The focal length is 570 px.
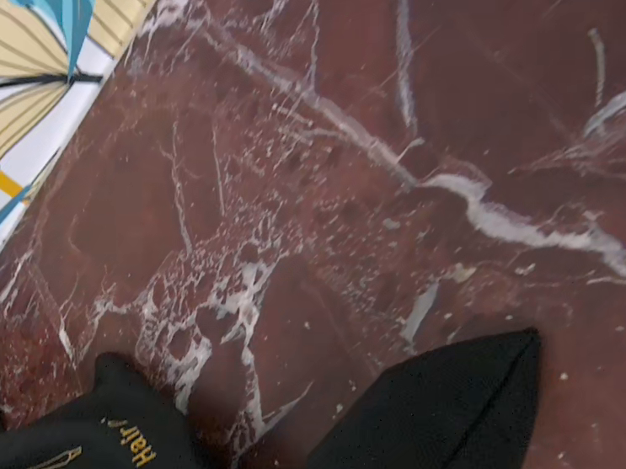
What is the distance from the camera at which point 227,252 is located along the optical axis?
410 millimetres

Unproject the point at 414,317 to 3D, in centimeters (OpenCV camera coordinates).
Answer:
(5.0, 4.3, 33.3)

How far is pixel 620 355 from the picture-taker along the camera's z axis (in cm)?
28.6

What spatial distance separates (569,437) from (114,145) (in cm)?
39.5

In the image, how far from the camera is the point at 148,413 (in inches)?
14.13

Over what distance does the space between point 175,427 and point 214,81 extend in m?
0.244

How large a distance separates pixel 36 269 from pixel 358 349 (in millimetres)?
371

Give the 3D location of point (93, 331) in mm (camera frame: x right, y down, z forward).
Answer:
(-198, 81, 478)

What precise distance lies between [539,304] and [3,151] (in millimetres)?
500

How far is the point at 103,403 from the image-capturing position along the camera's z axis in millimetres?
379

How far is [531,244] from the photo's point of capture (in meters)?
0.312

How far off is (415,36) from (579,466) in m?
0.223

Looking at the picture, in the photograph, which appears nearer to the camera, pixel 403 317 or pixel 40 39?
pixel 403 317

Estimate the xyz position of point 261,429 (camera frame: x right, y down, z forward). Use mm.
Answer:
(-35, 121, 371)

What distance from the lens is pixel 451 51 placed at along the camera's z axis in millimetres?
349

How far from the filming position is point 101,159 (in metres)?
0.508

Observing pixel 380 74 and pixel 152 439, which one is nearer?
pixel 152 439

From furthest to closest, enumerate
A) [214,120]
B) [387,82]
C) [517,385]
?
[214,120] → [387,82] → [517,385]

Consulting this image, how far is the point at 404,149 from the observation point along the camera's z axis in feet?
1.156

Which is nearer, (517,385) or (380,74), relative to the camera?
(517,385)

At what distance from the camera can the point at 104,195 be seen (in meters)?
0.498

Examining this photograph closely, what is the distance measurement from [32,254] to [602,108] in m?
0.489

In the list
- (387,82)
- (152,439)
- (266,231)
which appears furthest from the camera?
(266,231)
